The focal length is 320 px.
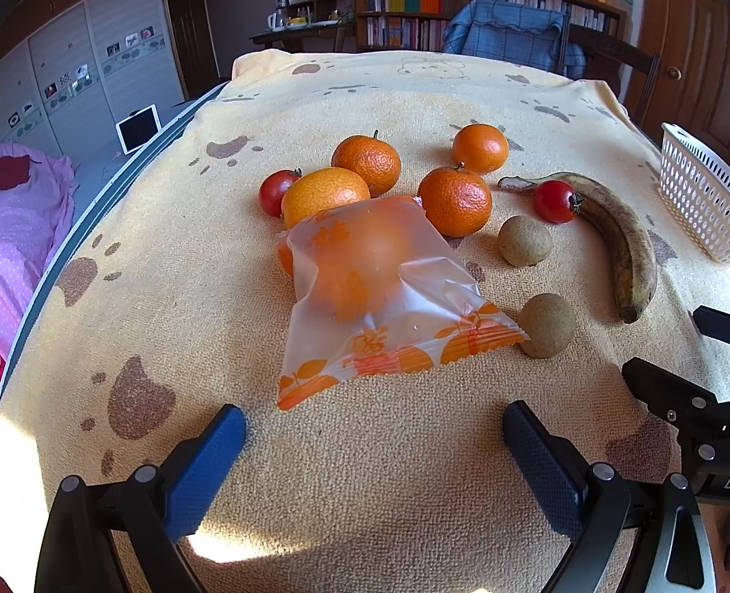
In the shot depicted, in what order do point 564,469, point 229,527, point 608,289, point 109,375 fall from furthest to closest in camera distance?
point 608,289, point 109,375, point 229,527, point 564,469

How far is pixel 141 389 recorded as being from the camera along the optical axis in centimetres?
11.4

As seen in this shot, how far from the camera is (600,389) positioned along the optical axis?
0.348ft

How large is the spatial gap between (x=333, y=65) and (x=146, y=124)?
1.145m

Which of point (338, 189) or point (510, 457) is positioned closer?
point (510, 457)

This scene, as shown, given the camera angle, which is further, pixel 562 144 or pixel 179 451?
pixel 562 144

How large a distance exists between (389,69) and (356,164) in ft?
1.044

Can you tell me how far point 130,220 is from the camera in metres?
0.185

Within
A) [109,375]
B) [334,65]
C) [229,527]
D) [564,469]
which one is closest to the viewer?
[564,469]

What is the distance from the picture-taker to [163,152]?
9.27 inches

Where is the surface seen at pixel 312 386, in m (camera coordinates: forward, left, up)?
(0.093, 0.016, -0.027)

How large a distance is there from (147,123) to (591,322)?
154.3cm

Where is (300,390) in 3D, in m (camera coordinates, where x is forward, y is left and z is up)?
(0.092, 0.020, -0.028)

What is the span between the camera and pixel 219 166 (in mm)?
224

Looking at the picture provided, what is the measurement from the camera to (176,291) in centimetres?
14.8

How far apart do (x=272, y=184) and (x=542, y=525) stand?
0.202 metres

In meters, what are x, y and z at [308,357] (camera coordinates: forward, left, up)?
(0.090, 0.017, -0.018)

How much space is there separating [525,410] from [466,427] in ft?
0.073

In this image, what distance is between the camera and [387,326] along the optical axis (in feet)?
0.292

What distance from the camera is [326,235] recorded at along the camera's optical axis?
0.341 feet

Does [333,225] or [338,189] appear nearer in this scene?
[333,225]

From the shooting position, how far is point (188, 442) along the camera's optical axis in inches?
3.11

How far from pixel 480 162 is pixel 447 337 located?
14.6 cm
